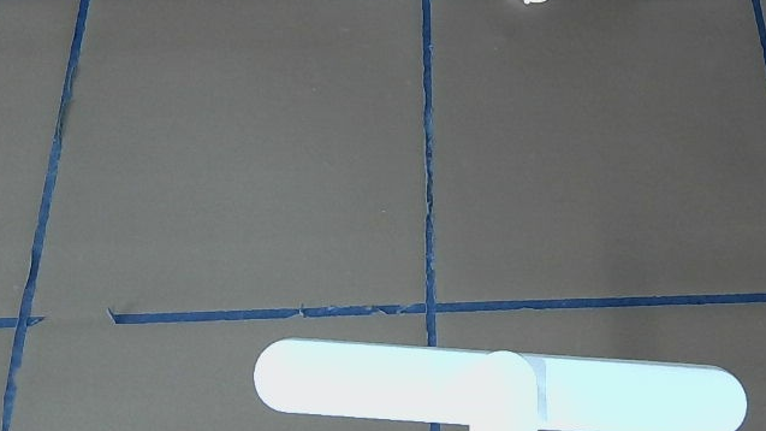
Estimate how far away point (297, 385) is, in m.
0.462
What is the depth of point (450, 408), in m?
0.465
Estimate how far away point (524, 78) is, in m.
0.956
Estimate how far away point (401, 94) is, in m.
0.932
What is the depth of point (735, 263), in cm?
87.4
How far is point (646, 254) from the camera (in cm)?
87.1
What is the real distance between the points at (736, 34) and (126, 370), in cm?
76.6
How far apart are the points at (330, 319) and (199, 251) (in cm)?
15.7
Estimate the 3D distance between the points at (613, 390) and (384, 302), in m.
0.413
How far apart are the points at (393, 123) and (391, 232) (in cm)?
13.2
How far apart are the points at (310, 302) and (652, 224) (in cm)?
36.5
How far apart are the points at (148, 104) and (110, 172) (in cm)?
9.0
